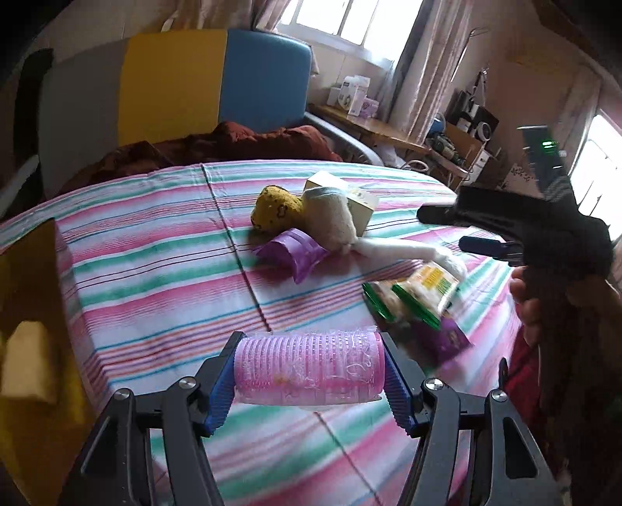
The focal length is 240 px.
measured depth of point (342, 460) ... 12.8 centimetres
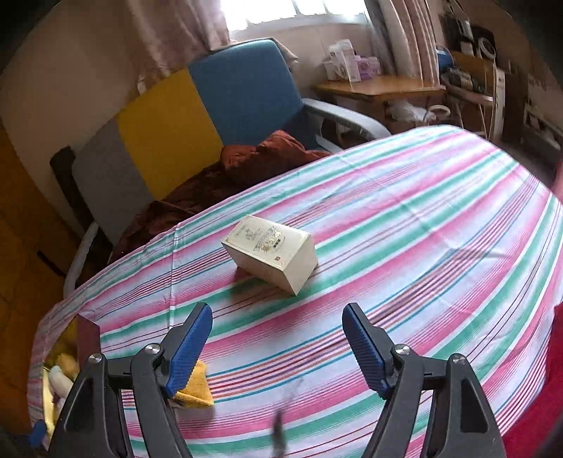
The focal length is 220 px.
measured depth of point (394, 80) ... 72.8 centimetres
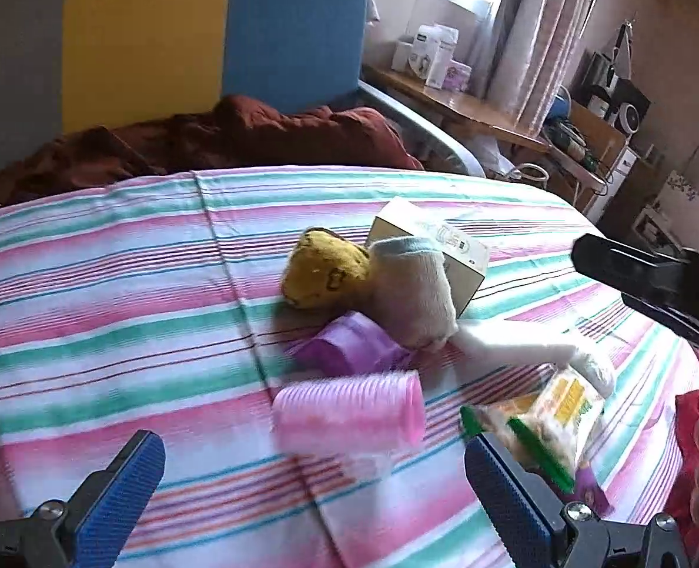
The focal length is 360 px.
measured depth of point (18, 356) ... 15.0 centimetres
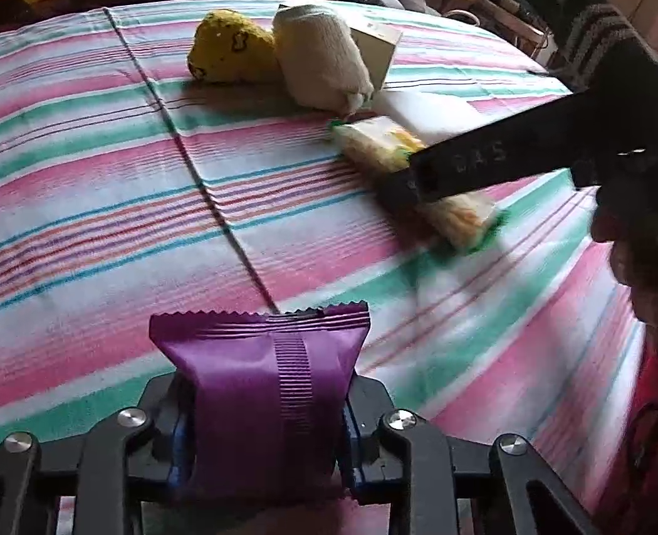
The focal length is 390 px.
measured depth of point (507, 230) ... 22.6 centimetres
